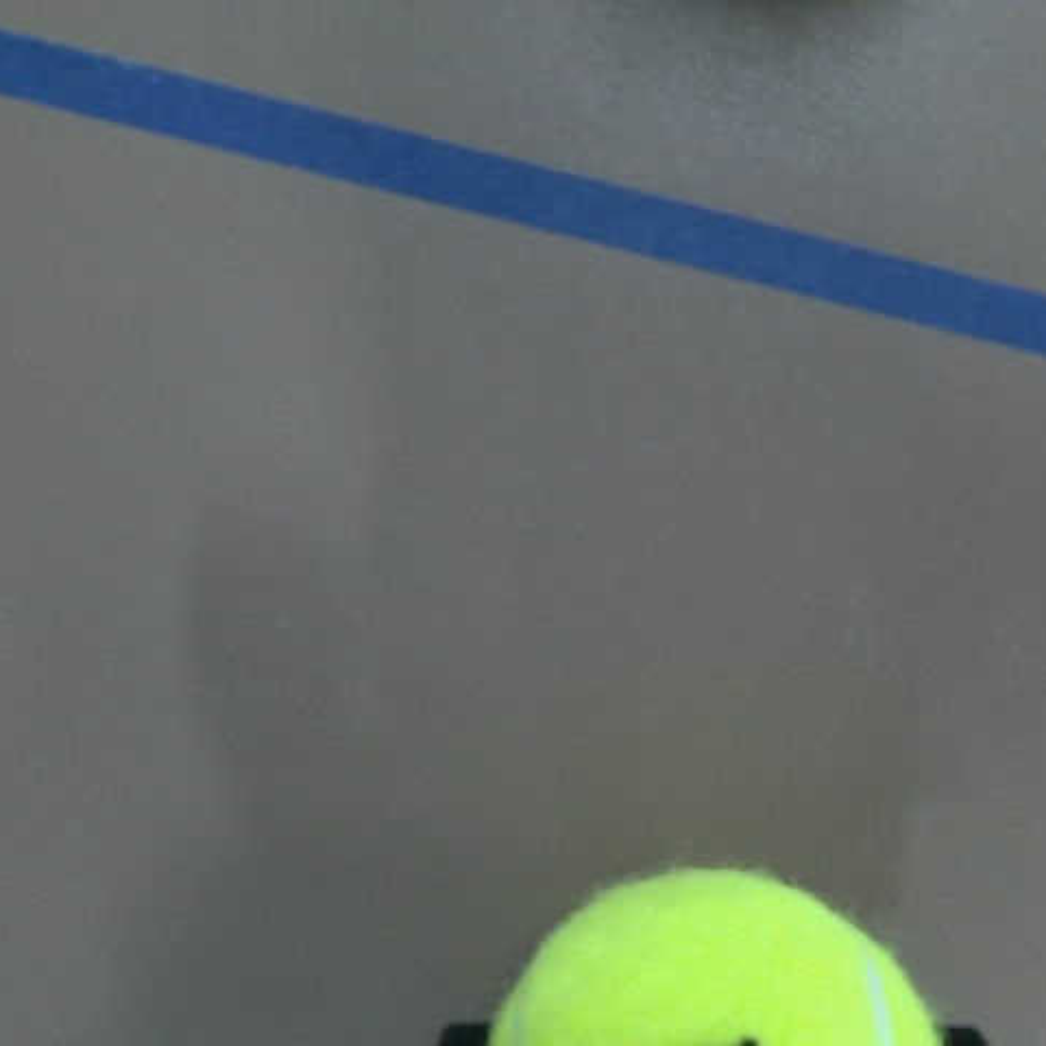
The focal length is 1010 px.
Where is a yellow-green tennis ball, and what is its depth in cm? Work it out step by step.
Pixel: (694, 957)
Opposite edges: (534, 957), (892, 957)
Span in pixels = 892 - 534 = 358 px
True span: about 4.7 cm
Depth = focal length * true span / span in pixels = 1010 * 4.7 / 358 = 13.3 cm
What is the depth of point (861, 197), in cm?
17.2
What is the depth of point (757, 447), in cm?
17.4
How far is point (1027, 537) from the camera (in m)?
0.177
